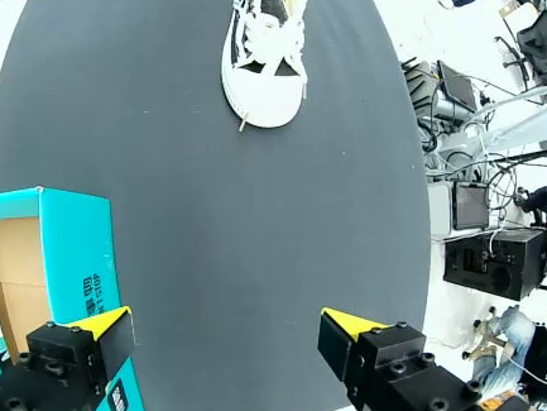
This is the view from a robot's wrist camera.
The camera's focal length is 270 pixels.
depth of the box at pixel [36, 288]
24.8 cm
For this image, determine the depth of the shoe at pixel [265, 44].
24.7 cm
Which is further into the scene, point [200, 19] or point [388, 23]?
Point [388, 23]
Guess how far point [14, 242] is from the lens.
24.4 cm
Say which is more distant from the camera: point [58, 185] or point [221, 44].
Point [221, 44]
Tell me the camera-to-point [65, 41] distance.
26.9 cm
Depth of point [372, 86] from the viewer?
35.6 cm
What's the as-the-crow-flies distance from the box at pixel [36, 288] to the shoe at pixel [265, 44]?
43.1 cm
